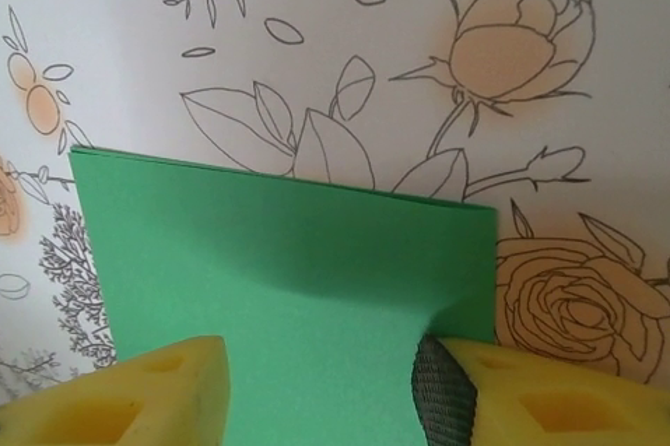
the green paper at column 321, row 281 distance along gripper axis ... 0.01 m.
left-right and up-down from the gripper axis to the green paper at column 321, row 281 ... Left by 0.00 m; up by 0.01 m.
